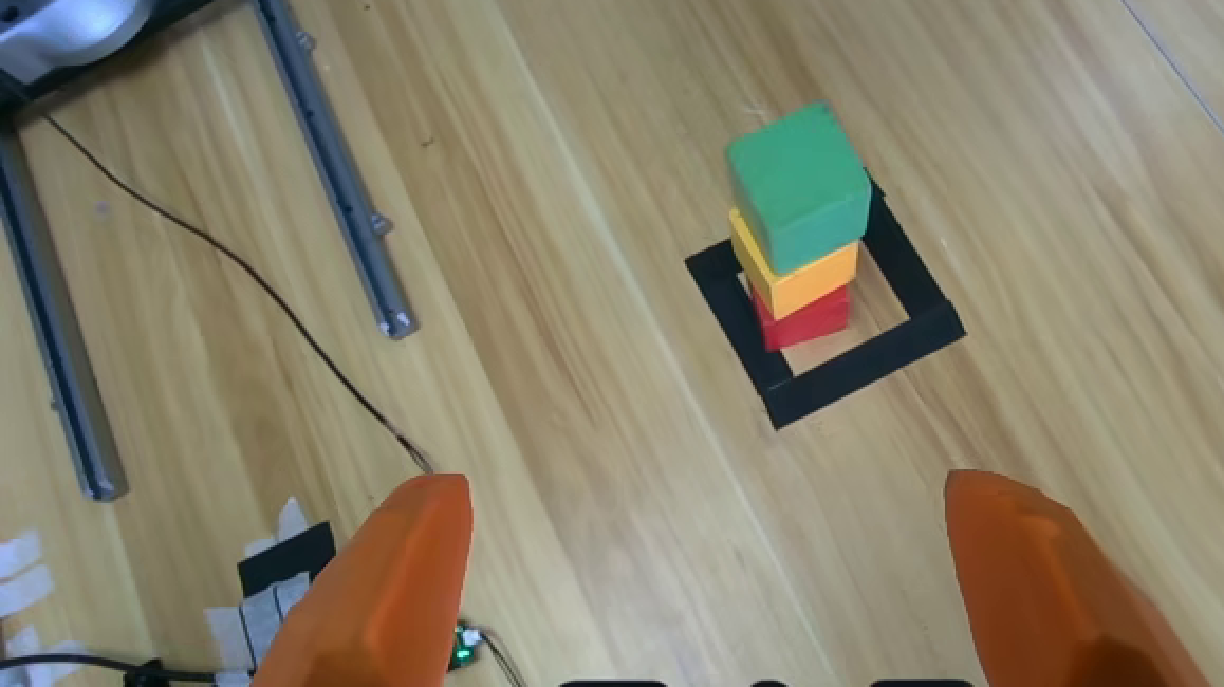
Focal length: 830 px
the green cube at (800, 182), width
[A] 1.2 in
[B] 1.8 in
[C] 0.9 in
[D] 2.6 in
[B]
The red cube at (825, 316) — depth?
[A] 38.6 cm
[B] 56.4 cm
[A]
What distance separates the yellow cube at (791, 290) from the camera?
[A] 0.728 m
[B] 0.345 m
[B]
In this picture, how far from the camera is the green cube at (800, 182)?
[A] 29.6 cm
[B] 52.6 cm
[A]
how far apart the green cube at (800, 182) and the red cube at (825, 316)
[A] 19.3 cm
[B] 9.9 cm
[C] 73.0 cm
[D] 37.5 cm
[B]
